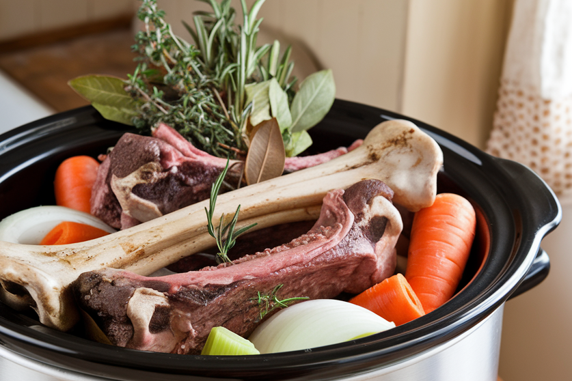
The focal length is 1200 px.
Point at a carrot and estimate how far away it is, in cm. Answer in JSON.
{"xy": [439, 248], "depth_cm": 70.2}
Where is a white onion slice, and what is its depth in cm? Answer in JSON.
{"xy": [316, 326], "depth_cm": 63.6}
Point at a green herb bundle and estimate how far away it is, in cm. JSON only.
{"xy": [210, 81], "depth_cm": 78.2}
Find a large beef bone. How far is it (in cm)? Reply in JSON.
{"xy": [191, 228], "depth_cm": 67.9}
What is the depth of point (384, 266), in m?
0.691
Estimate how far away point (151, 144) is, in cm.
71.6
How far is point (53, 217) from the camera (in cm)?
73.7
